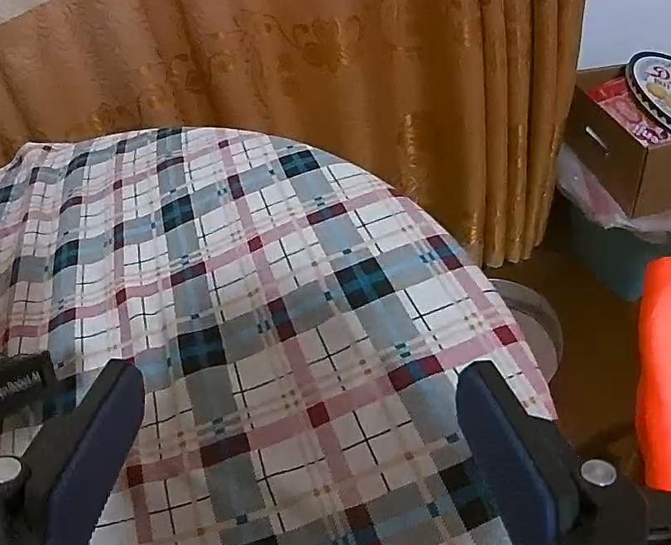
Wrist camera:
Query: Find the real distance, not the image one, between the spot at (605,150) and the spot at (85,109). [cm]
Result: Estimated: 78.7 centimeters.
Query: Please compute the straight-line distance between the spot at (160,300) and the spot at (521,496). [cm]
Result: My estimate is 21.9 centimeters.
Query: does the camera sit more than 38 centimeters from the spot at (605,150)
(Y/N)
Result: Y
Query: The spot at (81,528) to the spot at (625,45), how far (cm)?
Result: Roughly 116.0 centimeters in a straight line.
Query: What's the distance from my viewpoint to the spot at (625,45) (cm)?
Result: Close to 87.1 centimeters.
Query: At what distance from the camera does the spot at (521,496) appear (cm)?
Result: That's 8.1 centimeters.
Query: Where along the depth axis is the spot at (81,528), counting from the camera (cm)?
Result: It's 7.5 centimeters away.
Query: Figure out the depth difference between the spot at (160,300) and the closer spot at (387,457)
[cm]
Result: The spot at (160,300) is 8.3 centimeters farther back.
